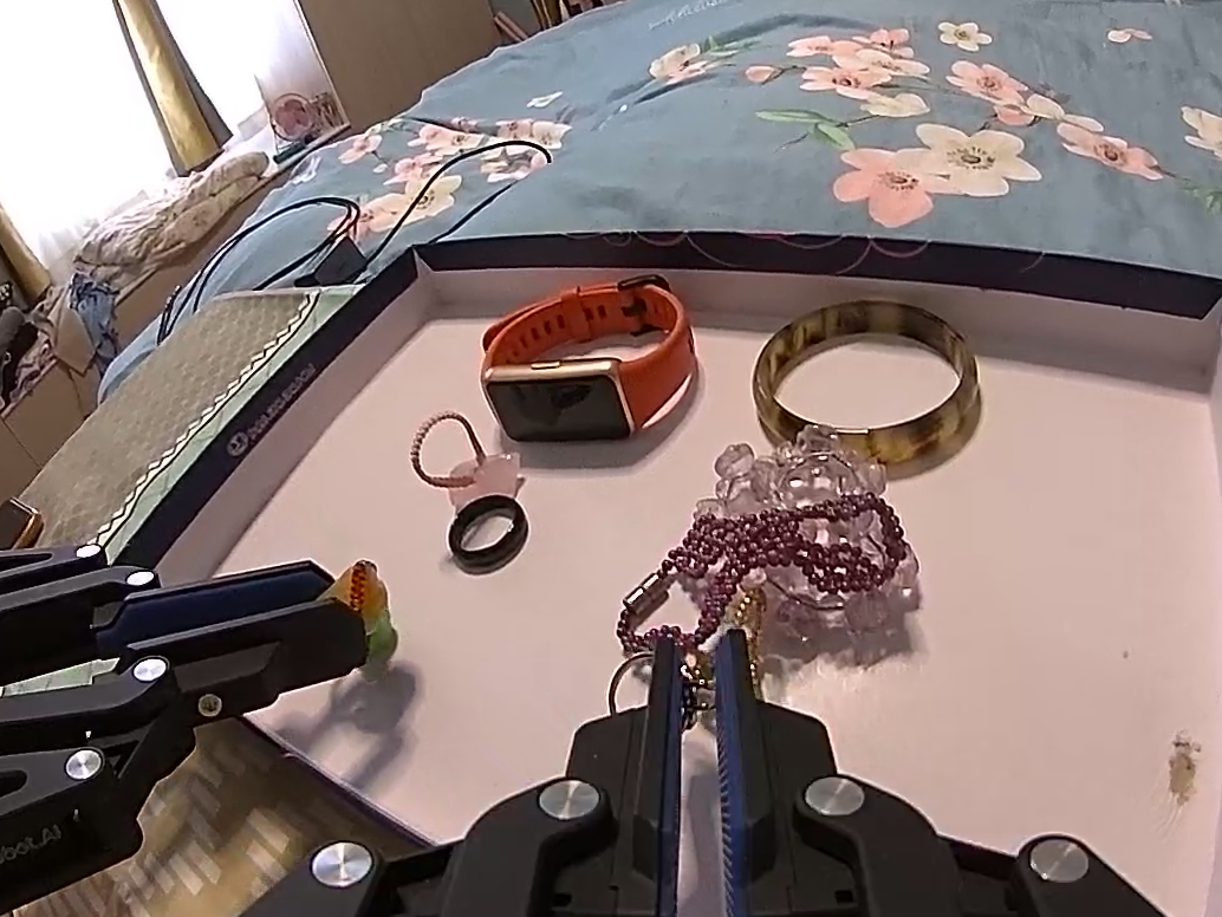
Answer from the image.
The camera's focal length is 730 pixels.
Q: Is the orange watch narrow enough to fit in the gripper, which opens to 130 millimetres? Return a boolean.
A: True
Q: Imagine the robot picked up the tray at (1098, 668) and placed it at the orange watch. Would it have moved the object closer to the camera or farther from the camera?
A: Farther
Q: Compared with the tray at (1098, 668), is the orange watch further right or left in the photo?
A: Left
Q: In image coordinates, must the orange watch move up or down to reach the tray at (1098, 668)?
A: Down
